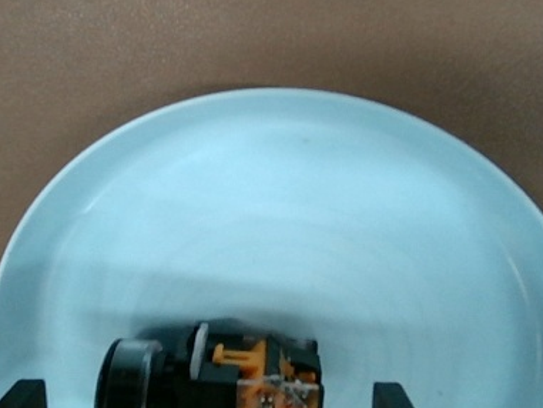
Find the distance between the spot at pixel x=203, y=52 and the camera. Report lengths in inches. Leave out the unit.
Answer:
6.4
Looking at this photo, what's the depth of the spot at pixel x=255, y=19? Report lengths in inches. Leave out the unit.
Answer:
6.3
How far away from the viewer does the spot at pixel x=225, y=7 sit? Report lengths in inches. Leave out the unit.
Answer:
6.3
